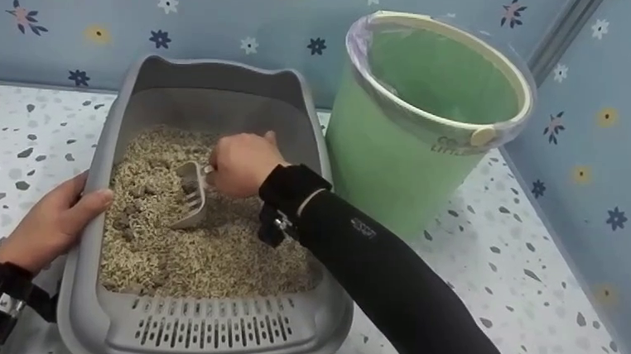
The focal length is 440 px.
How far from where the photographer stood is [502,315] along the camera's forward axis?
693 millimetres

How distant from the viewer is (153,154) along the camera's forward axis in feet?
2.28

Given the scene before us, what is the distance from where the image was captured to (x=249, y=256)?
24.57 inches

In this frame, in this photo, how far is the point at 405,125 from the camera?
1.763ft

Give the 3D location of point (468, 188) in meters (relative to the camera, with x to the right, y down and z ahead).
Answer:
(0.299, 0.020, 0.868)

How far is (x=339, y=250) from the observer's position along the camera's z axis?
47.0 centimetres

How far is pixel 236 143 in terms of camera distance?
1.809ft

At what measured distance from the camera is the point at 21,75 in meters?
0.79

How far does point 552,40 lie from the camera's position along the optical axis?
0.90m

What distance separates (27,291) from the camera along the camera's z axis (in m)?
0.45

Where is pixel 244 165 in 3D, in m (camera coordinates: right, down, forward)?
(-0.086, -0.015, 0.523)

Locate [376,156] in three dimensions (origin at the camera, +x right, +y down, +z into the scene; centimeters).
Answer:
(8.1, -2.8, 59.2)

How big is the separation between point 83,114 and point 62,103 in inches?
1.84
